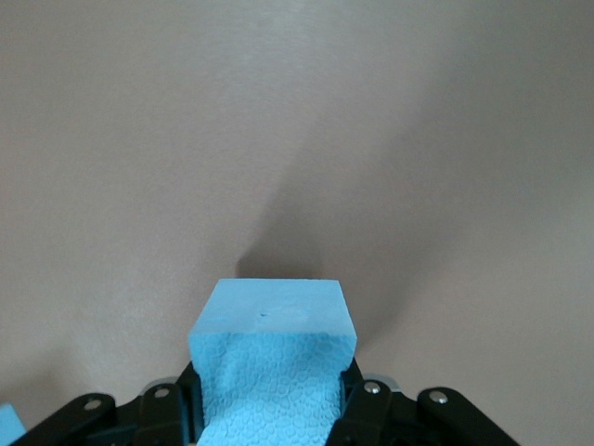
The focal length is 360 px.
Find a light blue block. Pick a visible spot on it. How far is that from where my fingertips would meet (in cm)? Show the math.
Where the fingertips would meet: pixel (275, 355), depth ≈ 16.4 cm
Light blue block: pixel (273, 341), depth ≈ 12.7 cm
Forward = object depth − fingertip depth = 12.7 − 16.4 = -3.7 cm
Right of the fingertips ≈ 0.2 cm
Down from the fingertips ≈ -1.8 cm
Total distance = √(forward² + right² + down²) = √((-3.7)² + 0.2² + (-1.8)²) = 4.1 cm
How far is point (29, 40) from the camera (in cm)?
17.2
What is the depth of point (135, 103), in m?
0.176
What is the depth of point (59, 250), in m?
0.188
